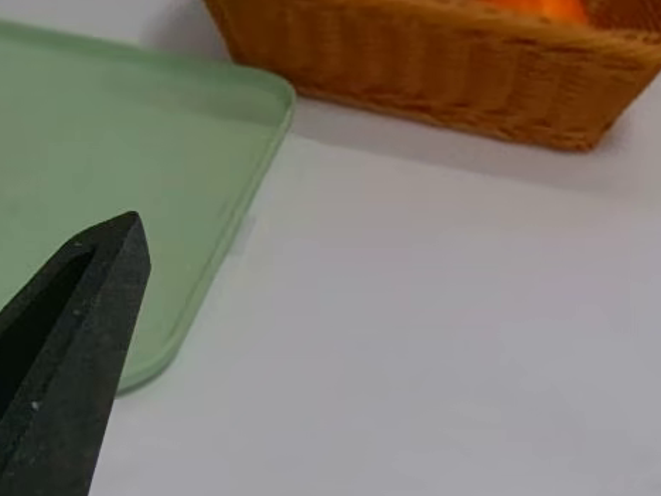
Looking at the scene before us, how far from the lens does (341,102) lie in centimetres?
55.1

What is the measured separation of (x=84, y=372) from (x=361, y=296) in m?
0.319

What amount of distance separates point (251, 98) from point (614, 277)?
23.2cm

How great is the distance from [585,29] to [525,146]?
91 mm

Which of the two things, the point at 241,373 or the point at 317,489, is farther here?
the point at 241,373

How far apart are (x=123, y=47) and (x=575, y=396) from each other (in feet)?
1.110

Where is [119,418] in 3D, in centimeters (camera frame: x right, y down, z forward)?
(-7.7, 6.4, 34.7)

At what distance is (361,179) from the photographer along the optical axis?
490 millimetres

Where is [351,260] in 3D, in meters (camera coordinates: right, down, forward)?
(0.011, 0.006, 0.435)

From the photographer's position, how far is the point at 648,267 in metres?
0.454

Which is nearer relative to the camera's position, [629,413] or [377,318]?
[629,413]

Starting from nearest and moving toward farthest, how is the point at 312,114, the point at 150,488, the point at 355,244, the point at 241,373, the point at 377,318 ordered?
1. the point at 150,488
2. the point at 241,373
3. the point at 377,318
4. the point at 355,244
5. the point at 312,114

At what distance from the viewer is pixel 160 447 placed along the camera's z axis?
337 mm

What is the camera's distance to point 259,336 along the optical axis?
38.8 centimetres

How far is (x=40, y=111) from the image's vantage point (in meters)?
0.506

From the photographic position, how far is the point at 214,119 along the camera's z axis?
0.520 m

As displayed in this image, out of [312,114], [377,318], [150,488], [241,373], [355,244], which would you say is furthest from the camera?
[312,114]

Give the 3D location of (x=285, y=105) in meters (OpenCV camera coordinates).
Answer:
(-0.025, -0.081, 0.536)

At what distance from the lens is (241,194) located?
0.466m

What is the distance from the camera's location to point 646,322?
1.373 ft

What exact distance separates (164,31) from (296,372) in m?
0.309

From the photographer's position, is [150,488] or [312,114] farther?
[312,114]
